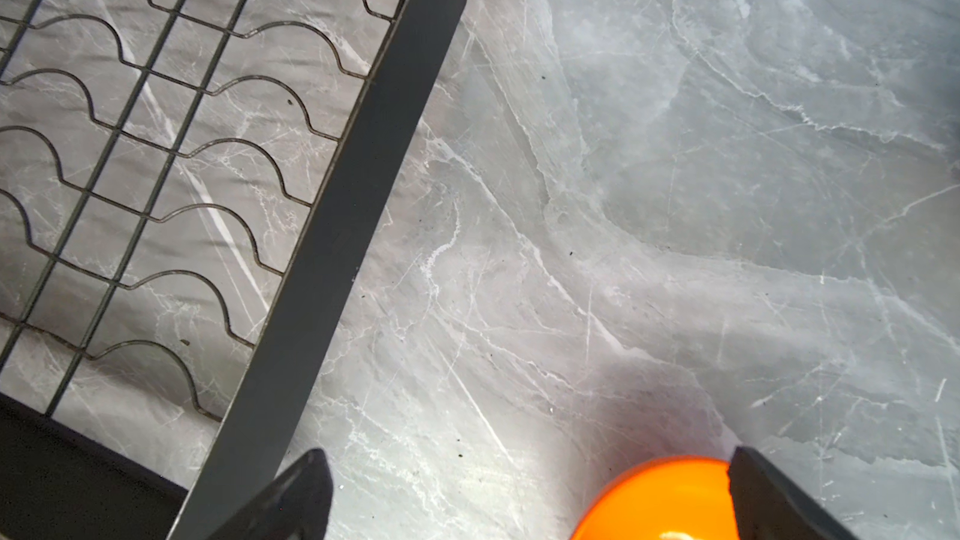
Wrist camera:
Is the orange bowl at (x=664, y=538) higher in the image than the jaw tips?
nope
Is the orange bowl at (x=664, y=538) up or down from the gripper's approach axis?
down
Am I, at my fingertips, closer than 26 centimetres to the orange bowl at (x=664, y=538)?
yep
